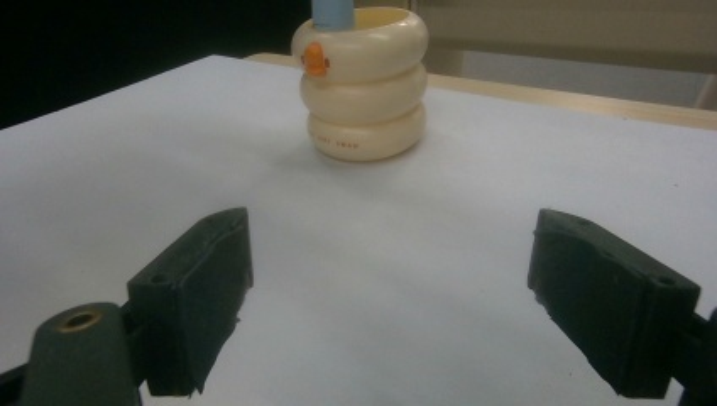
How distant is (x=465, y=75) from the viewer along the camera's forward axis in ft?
5.63

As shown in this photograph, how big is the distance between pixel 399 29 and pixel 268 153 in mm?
153

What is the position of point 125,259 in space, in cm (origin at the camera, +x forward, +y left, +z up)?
(23.5, 14.9, -3.7)

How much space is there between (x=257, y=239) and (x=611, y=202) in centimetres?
23.1

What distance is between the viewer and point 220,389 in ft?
0.53

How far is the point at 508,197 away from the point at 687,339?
19.5cm

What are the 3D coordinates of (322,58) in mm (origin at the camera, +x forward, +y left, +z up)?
(247, 24, 97)

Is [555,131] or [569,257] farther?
[555,131]

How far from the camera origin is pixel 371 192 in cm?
26.9

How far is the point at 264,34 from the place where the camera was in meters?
1.13

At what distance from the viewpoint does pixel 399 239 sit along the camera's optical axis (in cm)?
22.8

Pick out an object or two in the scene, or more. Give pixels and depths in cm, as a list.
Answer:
- holder [364,80]: 25.7 cm

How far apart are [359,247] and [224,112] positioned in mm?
272

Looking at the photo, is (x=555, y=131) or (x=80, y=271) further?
(x=555, y=131)

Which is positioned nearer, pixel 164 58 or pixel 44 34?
pixel 44 34

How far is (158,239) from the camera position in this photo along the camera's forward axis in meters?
0.25

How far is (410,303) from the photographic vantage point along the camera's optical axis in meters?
0.19

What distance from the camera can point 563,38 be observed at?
1417 mm
